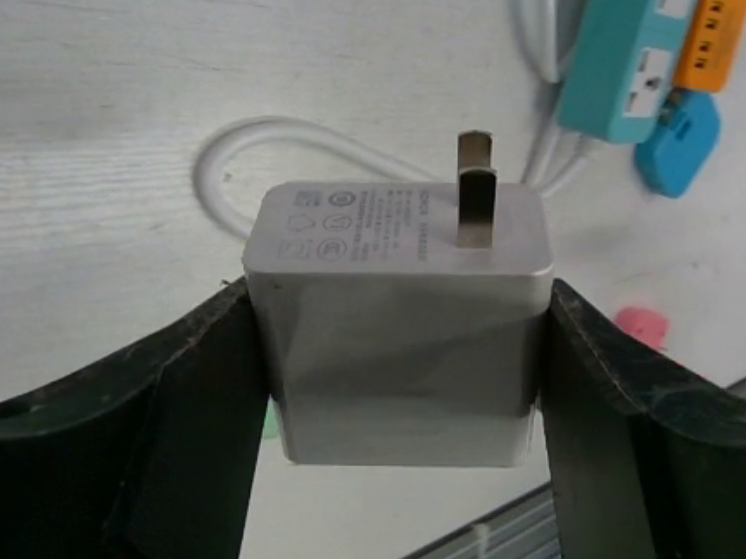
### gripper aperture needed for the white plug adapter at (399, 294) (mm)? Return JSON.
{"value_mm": 53}

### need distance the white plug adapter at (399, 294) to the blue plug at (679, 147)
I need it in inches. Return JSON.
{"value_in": 13.8}

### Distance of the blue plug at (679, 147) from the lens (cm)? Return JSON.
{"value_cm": 42.4}

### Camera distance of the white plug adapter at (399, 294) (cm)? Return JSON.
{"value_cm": 11.7}

